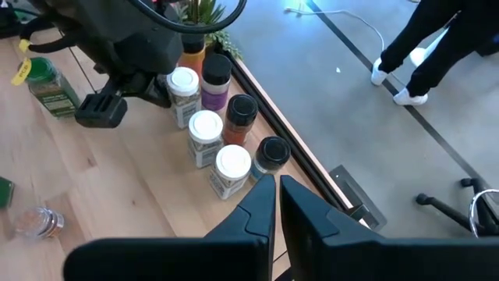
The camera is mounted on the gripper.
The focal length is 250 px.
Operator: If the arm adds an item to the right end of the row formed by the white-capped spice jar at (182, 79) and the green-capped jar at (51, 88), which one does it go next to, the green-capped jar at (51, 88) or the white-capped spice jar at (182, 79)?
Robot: The white-capped spice jar.
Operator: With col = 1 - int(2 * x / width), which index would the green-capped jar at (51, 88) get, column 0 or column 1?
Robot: Column 1.
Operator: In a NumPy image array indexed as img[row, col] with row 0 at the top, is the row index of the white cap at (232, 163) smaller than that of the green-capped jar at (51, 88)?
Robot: No.
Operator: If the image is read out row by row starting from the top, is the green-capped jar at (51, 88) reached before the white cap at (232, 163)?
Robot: Yes.
